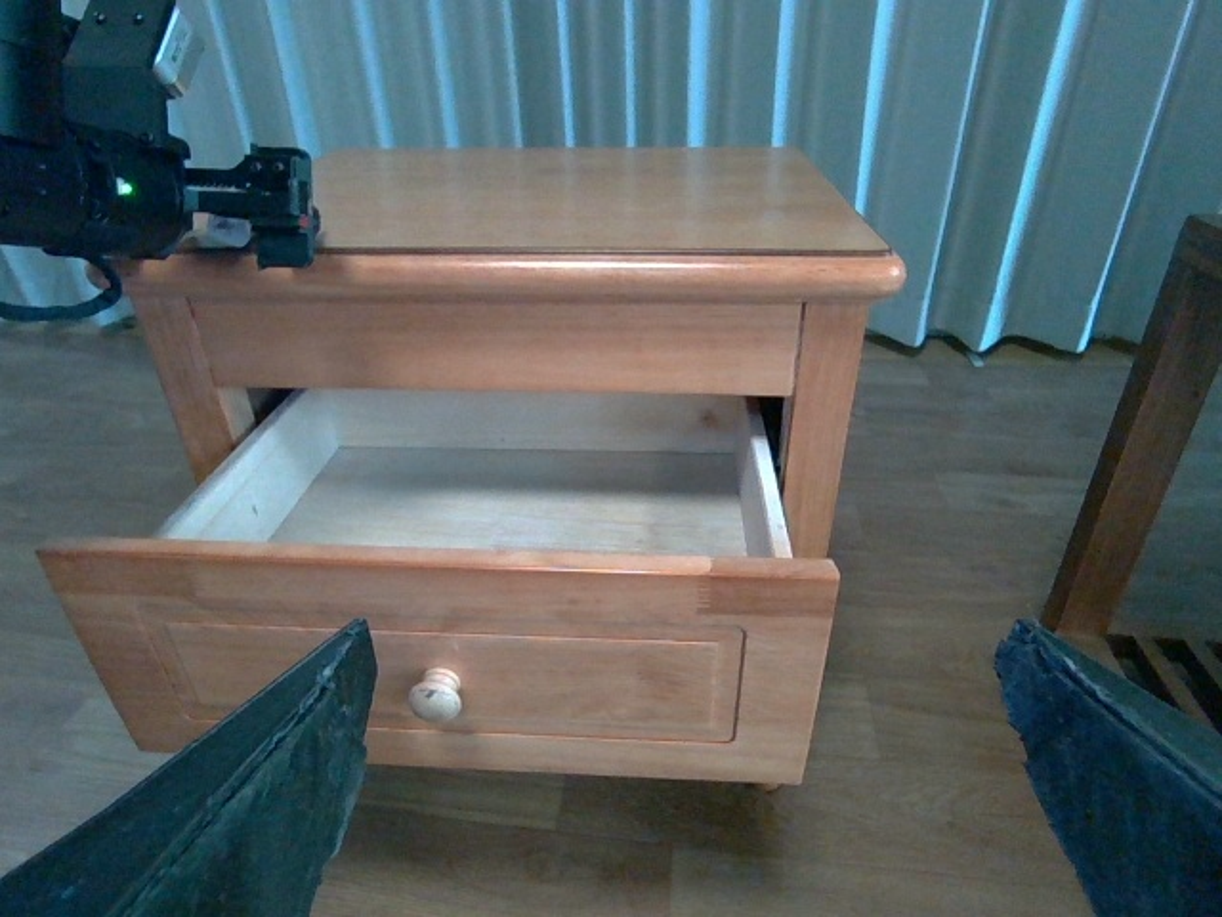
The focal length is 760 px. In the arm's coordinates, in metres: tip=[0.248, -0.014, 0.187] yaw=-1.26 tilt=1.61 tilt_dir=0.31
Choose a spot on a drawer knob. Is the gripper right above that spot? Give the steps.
Drawer knob: at (434, 698)
Going straight down, the gripper lands: below the picture
Error right in the picture ≈ -0.097 m
Error up in the picture ≈ 0.188 m
Picture right, in the arm's axes = (cos(yaw), sin(yaw)) = (cos(-1.26), sin(-1.26)) = (0.306, -0.952)
Picture up, in the arm's axes = (-sin(yaw), cos(yaw)) = (0.952, 0.306)
Move = error right × picture right + error up × picture up = -0.097 × (0.306, -0.952) + 0.188 × (0.952, 0.306) = (0.149, 0.150) m
New position = tip + move = (0.248, -0.014) + (0.149, 0.150) = (0.397, 0.136) m
Distance to move = √(0.149² + 0.150²) = 0.211 m
Lined up (within 0.02 m)? 0.211 ≥ 0.02, so no
